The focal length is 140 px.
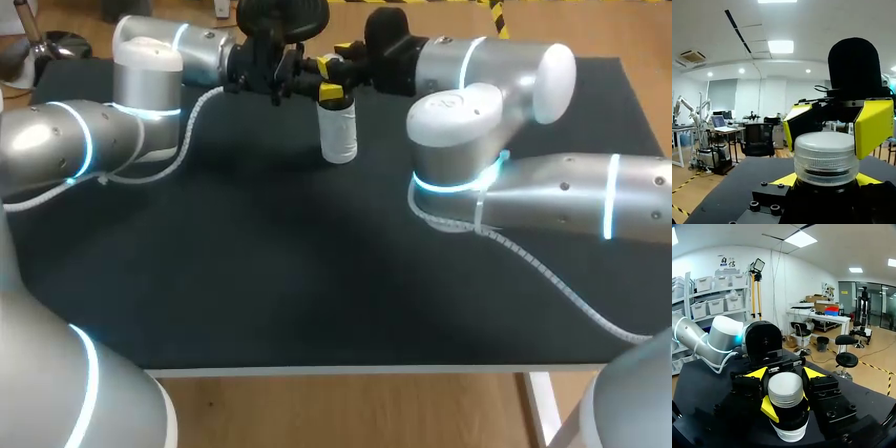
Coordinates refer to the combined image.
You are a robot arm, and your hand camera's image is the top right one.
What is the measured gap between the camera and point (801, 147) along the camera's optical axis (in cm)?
8.5

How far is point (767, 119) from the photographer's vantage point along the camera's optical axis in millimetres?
2700

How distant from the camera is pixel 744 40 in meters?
2.482

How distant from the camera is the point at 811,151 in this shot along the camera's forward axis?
0.258 feet

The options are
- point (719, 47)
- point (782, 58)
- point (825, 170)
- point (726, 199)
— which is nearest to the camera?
point (825, 170)

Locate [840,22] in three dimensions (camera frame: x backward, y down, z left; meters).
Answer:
(-1.718, -1.493, -0.793)

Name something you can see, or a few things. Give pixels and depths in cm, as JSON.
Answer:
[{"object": "cap", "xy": [826, 156], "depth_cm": 7.4}]

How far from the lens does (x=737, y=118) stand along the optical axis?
4.737 metres

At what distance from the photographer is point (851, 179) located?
73 millimetres

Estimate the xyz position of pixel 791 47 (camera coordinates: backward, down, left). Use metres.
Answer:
(-2.820, -1.438, -0.104)

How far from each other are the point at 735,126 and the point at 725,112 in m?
2.557

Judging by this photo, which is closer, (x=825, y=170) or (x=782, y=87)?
(x=825, y=170)

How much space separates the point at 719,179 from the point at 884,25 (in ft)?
11.806

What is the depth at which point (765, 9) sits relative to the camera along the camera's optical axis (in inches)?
62.42

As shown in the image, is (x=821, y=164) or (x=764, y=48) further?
(x=764, y=48)

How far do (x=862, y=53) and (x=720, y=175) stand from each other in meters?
2.416

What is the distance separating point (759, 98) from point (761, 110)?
0.411 meters

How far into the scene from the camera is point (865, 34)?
1.851 m
